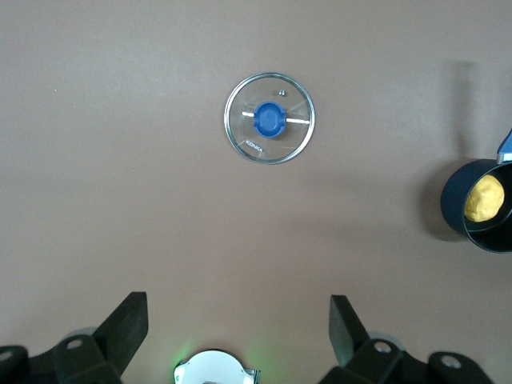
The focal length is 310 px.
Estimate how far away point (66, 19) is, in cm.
56.3
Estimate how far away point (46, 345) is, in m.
0.722
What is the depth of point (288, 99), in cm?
58.8
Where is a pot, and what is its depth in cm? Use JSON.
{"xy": [452, 201], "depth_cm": 58.0}
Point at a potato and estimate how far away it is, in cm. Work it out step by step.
Location: (485, 201)
Edge pixels: (471, 221), (498, 181)
Span in the image = √((498 - 471)² + (221 - 181)²) = 48 px
Actual span ≈ 8.5 cm
Distance from the camera = focal length × actual span / span in the image = 310 × 8.5 / 48 = 54.9 cm
